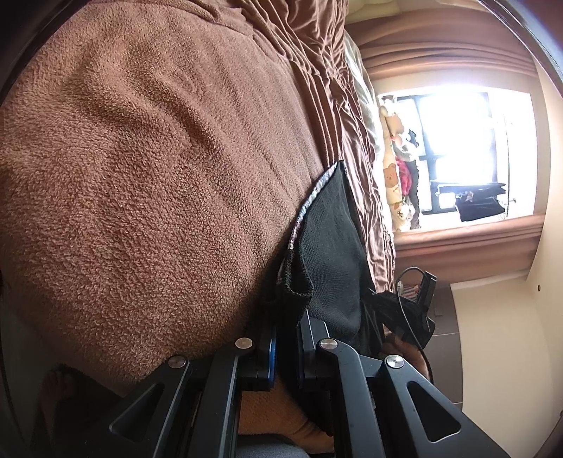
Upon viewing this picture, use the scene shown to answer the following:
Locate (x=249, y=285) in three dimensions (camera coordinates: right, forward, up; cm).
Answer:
(-1.8, 11.8, -2.3)

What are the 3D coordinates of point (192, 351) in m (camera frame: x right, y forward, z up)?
(-0.039, 0.080, -0.047)

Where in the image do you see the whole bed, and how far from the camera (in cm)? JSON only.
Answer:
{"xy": [141, 176], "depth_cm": 6.6}

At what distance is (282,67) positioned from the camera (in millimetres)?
203

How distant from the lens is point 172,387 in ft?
0.175

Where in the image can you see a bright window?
[468, 148]

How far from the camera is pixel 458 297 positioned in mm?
1686

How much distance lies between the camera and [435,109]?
1.619m

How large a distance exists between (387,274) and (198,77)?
935mm

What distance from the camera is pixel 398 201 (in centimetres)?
167.5

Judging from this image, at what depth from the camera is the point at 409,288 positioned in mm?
1868

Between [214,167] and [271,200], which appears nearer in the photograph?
[214,167]

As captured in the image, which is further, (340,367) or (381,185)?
(381,185)

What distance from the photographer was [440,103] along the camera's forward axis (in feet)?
5.042

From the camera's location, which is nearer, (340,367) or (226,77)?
(340,367)

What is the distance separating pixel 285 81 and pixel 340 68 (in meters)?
0.687

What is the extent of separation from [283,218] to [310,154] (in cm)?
12.2

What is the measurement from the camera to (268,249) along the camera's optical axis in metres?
0.140

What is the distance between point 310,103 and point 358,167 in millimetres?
379
